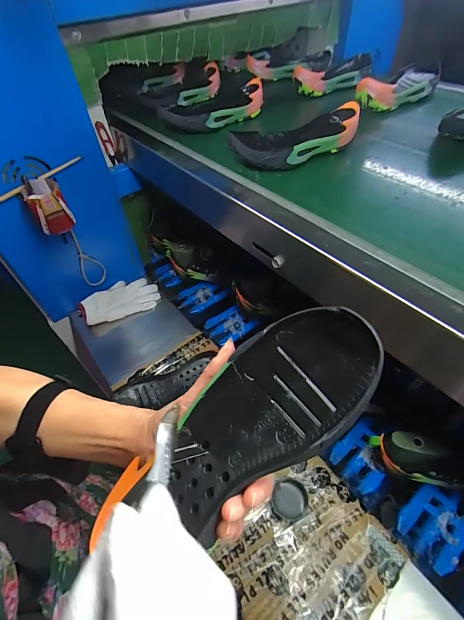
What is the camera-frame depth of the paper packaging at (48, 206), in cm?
61.5
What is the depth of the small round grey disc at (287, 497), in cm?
51.3
